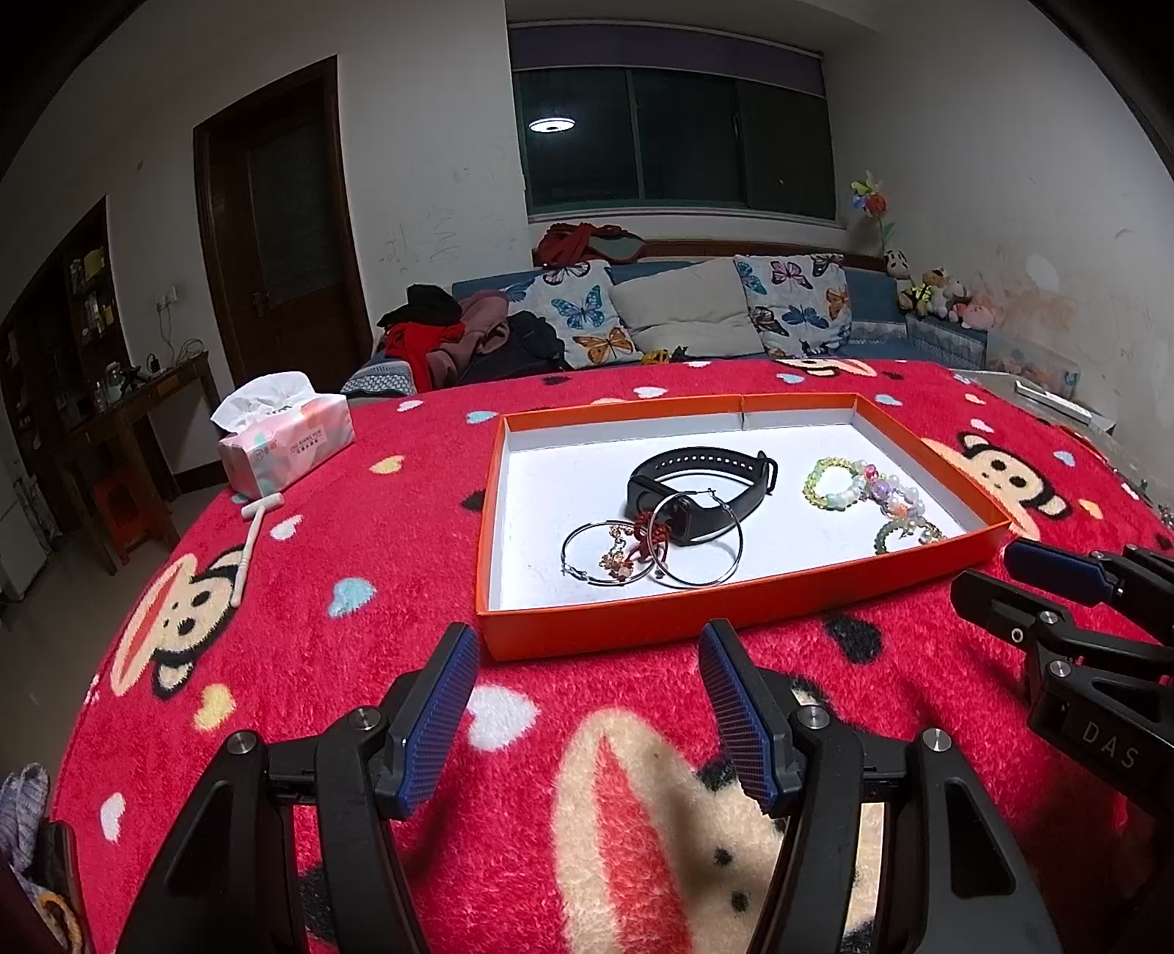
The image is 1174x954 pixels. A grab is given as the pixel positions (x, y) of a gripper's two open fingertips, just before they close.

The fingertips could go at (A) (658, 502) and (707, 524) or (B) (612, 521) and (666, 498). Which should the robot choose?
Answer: B

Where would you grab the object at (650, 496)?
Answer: [[623, 487], [758, 535]]

